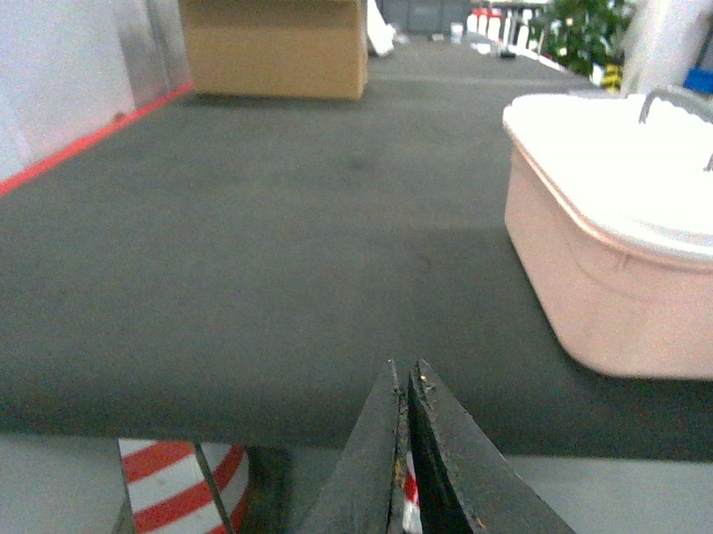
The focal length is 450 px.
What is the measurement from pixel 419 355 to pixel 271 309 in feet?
0.507

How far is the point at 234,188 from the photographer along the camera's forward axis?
0.701 metres

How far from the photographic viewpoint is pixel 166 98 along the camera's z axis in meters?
1.215

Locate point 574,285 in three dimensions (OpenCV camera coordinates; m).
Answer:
(0.165, 0.005, 0.356)

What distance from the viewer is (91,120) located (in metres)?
0.946

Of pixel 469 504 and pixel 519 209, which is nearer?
pixel 469 504

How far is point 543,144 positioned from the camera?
399mm

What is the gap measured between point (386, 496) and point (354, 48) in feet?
4.047

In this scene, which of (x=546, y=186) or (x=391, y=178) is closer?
(x=546, y=186)

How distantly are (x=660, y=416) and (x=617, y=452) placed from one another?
4.5cm

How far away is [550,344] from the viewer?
1.349ft

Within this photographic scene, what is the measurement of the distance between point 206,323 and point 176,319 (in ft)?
0.099

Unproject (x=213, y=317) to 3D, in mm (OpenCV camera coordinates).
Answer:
(-148, 38, 438)

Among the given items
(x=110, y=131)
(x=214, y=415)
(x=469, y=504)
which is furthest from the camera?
(x=110, y=131)

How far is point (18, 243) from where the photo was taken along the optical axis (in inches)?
21.75

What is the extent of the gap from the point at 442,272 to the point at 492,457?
0.446m

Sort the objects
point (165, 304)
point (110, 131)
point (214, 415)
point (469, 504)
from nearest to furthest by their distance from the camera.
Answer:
point (469, 504), point (214, 415), point (165, 304), point (110, 131)

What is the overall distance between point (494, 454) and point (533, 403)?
329mm

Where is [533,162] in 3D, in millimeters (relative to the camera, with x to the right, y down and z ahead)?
(153, -106, 411)

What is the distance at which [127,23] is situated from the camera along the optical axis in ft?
3.500

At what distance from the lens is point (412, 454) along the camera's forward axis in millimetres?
83

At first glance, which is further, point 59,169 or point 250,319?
point 59,169

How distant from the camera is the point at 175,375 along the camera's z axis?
387 millimetres
